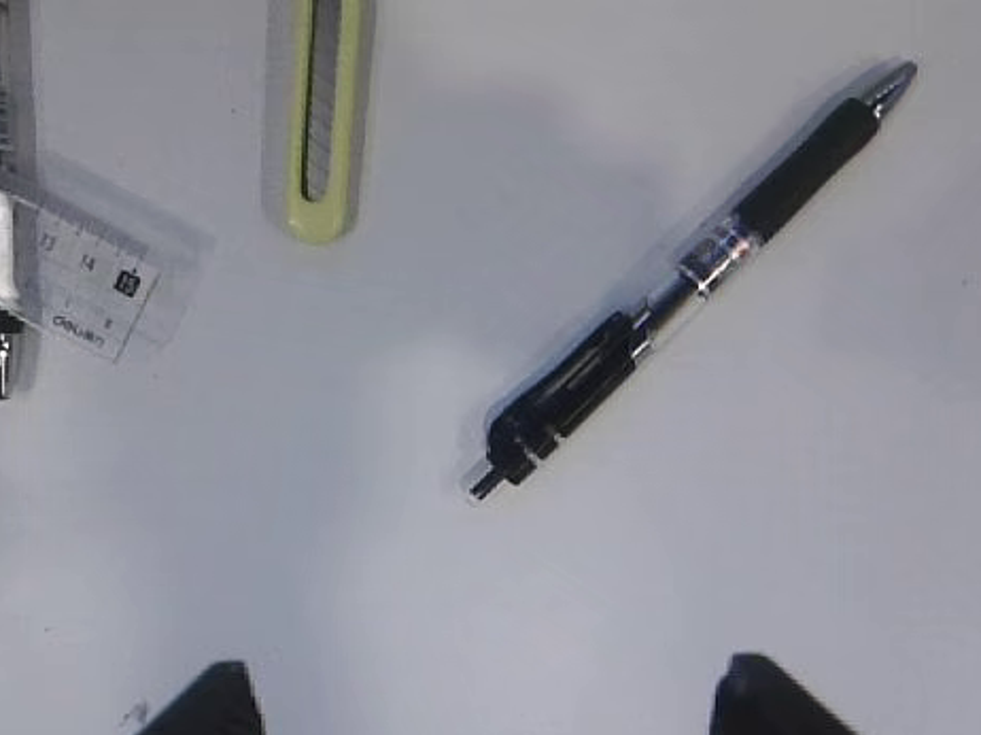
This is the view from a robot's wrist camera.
I can touch the ruler at (85, 255) with my fingertips by moving 0.089 m left, 0.017 m up and 0.147 m forward.
